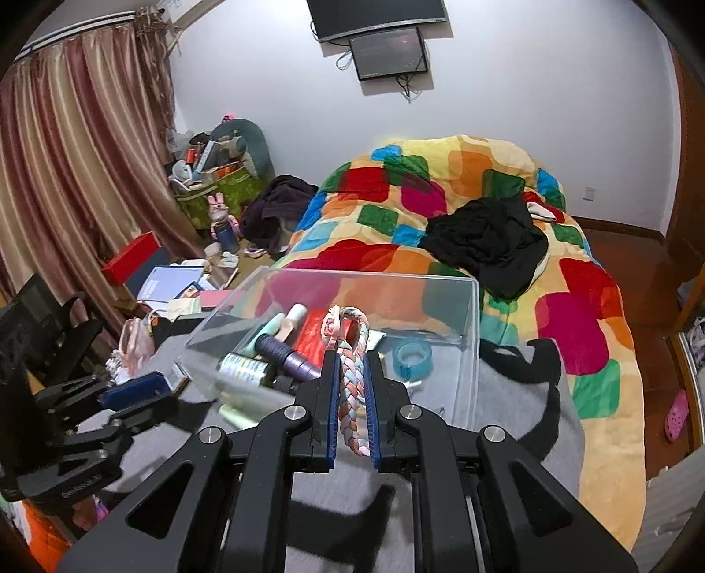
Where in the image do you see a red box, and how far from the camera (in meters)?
(130, 260), 0.872 meters

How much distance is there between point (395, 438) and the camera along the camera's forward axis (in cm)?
7.0

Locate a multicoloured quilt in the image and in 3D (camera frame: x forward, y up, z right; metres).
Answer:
[507, 185], at (0.660, 0.316, 0.476)

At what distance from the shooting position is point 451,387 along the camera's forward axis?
0.232m

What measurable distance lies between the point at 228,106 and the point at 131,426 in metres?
2.134

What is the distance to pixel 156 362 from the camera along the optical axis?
32.4cm

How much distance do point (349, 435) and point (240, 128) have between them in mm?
2010

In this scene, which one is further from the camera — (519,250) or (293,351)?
(519,250)

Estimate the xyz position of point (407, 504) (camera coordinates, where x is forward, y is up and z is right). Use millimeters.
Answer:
(153, -157, 45)

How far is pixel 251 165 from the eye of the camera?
1.620m

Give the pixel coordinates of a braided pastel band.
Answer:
[350,388]

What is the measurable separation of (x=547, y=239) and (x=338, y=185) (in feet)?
2.002

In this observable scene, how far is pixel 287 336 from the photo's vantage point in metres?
0.314

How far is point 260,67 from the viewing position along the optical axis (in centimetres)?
127.5

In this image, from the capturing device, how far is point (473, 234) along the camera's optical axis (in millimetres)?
558

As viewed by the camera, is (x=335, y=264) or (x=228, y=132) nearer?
(x=335, y=264)

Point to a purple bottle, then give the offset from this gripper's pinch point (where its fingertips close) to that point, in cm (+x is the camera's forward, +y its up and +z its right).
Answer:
(282,353), offset (12.9, -2.3, -6.4)

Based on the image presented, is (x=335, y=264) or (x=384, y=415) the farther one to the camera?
(x=335, y=264)

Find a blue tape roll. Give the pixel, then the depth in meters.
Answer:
(412,355), 0.248 meters

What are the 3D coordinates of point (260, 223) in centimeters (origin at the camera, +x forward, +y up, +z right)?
(98.0, 26.4, -32.7)

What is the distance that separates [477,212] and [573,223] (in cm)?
32.0

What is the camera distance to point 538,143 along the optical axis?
1141 mm
